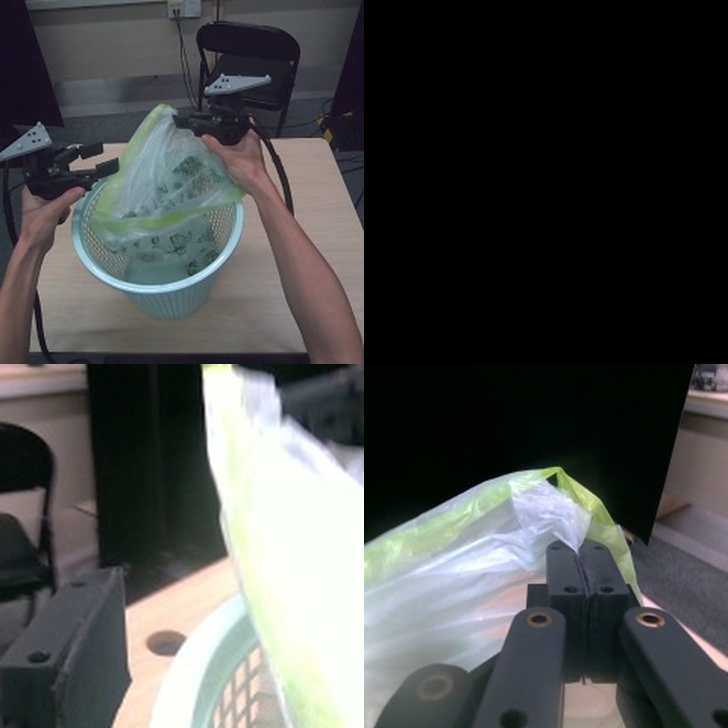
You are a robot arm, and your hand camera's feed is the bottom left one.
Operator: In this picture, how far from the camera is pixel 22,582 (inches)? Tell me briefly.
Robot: The distance from the camera to pixel 22,582 is 47.7 inches.
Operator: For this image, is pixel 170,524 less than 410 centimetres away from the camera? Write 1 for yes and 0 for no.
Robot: 1
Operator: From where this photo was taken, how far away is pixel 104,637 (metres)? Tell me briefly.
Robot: Looking through the camera, pixel 104,637 is about 0.081 metres away.
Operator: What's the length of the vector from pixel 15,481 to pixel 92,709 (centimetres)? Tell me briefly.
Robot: The straight-line distance between pixel 15,481 and pixel 92,709 is 109.5 centimetres.
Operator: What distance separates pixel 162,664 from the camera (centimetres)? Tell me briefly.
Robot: In this image, the depth of pixel 162,664 is roughly 56.3 centimetres.
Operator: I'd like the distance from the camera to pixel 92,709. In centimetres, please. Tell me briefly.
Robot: Pixel 92,709 has a depth from the camera of 7.5 centimetres.
